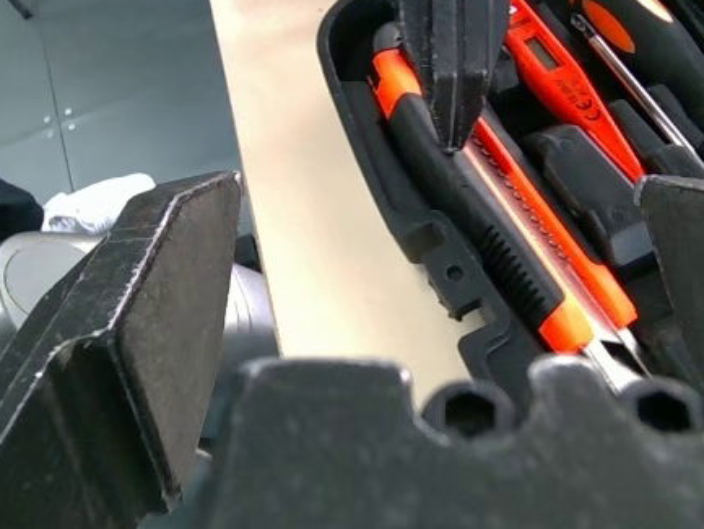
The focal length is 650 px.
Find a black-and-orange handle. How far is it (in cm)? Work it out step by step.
Pixel: (657, 48)
Endpoints: (632, 69), (678, 23)
Size in pixels = √((678 − 632)² + (69 − 23)²) = 65 px
Actual size ≈ 2.2 cm
Distance from the camera = focal length × actual size / size in pixels = 650 × 2.2 / 65 = 22.0 cm
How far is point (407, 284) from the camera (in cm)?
21.3
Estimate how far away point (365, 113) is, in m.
0.229
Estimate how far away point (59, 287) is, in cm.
6.5
